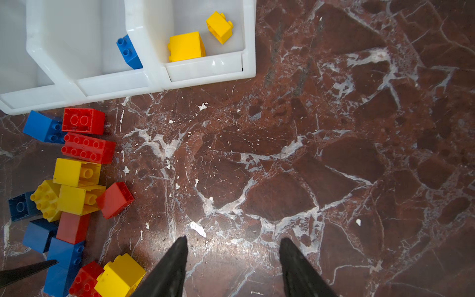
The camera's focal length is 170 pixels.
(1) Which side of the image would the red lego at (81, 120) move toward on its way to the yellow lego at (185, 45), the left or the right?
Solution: right
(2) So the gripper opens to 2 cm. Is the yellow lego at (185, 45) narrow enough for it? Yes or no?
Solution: no
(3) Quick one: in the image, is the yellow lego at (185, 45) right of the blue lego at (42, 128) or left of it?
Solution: right
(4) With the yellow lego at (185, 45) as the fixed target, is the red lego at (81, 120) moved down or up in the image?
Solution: up
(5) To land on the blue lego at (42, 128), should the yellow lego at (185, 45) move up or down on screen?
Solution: down
